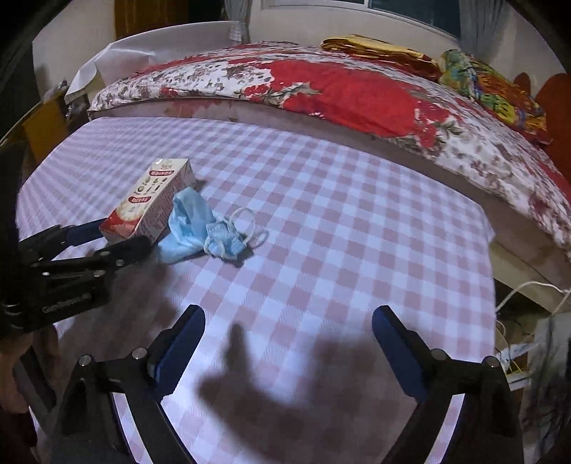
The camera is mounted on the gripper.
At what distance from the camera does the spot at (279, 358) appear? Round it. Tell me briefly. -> Somewhere near 13 cm.
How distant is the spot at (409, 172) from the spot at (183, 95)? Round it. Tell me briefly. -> Around 44 cm, point to point.
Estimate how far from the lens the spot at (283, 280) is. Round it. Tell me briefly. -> 16 cm.
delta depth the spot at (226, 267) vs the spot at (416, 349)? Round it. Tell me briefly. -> Approximately 10 cm.
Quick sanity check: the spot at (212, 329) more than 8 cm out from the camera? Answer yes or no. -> Yes
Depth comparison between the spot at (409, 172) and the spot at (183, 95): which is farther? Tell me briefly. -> The spot at (183, 95) is farther.
